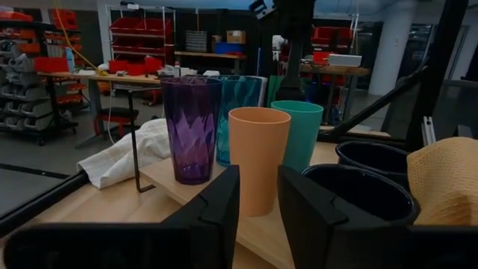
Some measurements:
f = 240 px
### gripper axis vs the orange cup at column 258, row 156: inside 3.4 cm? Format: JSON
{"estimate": false}

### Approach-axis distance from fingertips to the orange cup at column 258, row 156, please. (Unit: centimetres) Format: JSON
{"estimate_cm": 15.8}

